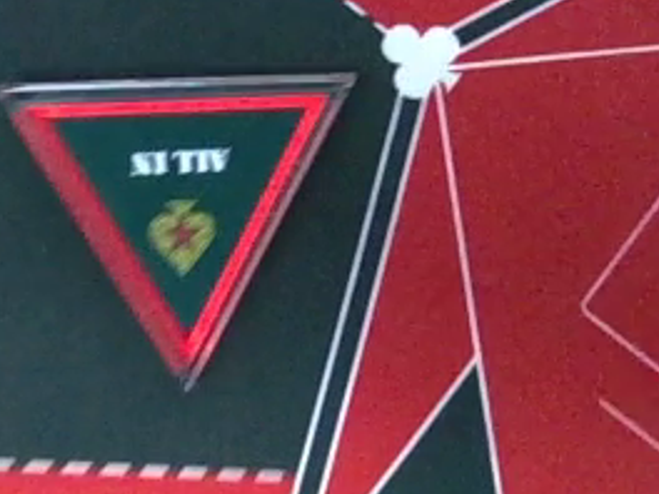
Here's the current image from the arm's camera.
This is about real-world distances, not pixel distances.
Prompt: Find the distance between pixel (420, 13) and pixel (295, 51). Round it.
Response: 1 in

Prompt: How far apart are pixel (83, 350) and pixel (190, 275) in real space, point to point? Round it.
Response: 1 in

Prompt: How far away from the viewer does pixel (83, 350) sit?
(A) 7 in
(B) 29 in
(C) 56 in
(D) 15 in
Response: A

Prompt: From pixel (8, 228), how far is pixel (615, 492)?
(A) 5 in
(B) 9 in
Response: A

